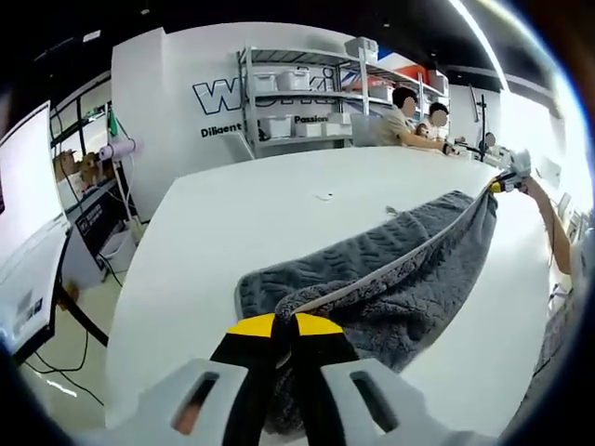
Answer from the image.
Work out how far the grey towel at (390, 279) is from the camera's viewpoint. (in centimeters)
18 centimeters
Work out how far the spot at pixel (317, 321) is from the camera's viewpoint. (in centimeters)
10 centimeters
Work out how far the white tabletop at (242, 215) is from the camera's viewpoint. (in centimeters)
43 centimeters
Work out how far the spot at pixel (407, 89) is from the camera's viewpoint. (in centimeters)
124 centimeters
